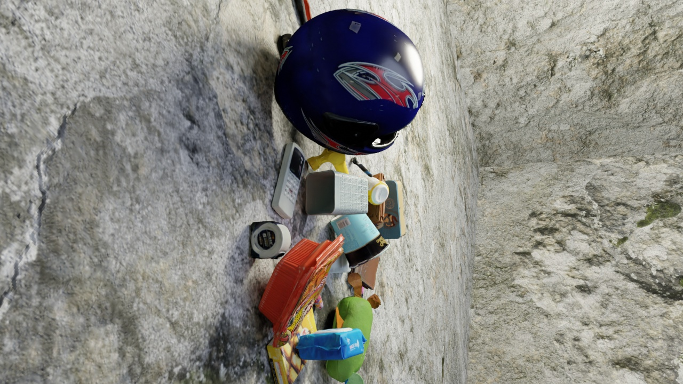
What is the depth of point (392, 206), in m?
1.381
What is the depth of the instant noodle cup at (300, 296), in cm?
86.0
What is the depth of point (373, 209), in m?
1.301
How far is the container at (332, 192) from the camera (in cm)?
104.0
